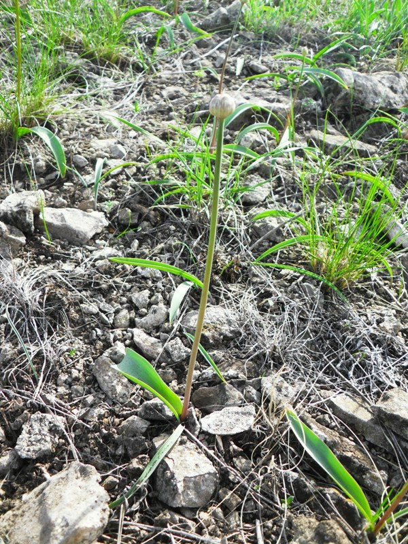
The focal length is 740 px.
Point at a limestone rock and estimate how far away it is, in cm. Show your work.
Location: (73, 224)
Edge pixels: (37, 222), (107, 226)
Apparent size = √((107 − 37)² + (226 − 222)²) = 70 px
Physical size ≈ 10.6 cm
Distance = focal length × physical size / apparent size = 740 × 10.6 / 70 = 112.1 cm
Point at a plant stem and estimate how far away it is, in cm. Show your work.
Location: (207, 266)
Edge pixels: (182, 419), (223, 120)
Apparent size = √((223 − 182)² + (419 − 120)²) = 302 px
Physical size ≈ 32.8 cm
Distance = focal length × physical size / apparent size = 740 × 32.8 / 302 = 80.4 cm
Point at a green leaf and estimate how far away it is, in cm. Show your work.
Location: (329, 464)
Edge pixels: (285, 411), (371, 523)
Apparent size = √((371 − 285)² + (523 − 411)²) = 141 px
Physical size ≈ 15.9 cm
Distance = focal length × physical size / apparent size = 740 × 15.9 / 141 = 83.4 cm
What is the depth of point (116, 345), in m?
0.988
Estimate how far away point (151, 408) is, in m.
0.923
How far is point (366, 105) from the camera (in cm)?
143.1
